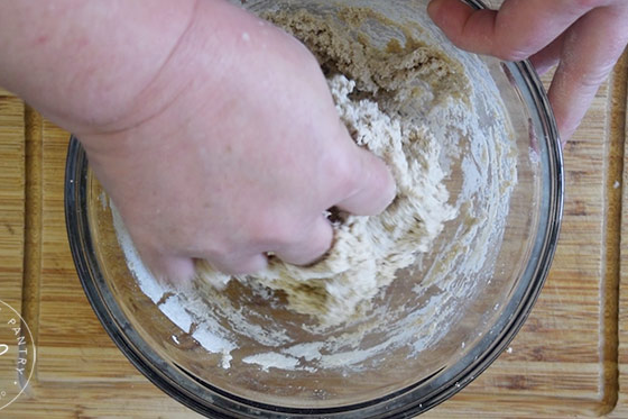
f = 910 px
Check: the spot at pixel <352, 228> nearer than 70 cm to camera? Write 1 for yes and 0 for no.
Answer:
1
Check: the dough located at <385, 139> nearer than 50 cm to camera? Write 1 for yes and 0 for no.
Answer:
1
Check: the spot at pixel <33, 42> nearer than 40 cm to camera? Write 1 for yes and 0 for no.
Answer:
1
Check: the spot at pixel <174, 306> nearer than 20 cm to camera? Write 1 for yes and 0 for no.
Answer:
0
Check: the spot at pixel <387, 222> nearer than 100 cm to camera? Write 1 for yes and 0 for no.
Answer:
1
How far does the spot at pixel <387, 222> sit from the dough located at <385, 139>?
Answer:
The distance is about 1.6 in.
